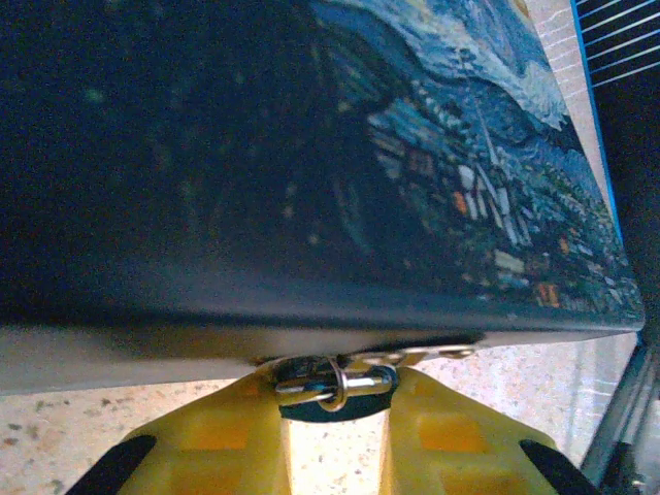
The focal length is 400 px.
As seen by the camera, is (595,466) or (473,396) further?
(595,466)

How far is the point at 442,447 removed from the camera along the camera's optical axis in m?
0.07

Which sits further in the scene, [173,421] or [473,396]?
[473,396]

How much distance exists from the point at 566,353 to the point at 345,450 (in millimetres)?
261

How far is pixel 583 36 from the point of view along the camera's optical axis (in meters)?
0.54

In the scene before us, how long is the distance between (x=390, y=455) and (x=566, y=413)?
33.3cm

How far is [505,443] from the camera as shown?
60 millimetres

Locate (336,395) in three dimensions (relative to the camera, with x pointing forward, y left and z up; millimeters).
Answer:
(75, -1, -28)

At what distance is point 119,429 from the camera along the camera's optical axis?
10.7 centimetres

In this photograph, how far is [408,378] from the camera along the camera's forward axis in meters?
0.08

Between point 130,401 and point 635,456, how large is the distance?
0.52 metres

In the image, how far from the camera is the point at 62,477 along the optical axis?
0.321ft

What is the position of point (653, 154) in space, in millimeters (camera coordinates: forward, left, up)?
(509, -414, 119)

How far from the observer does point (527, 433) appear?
0.06 m

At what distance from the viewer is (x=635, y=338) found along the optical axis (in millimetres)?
496

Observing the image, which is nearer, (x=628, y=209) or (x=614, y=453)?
(x=614, y=453)

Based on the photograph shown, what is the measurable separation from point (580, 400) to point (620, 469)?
0.12 metres

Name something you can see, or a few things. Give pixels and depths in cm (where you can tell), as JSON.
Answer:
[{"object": "silvery hasp", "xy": [419, 357]}, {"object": "padlock", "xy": [332, 382], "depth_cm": 7.7}]
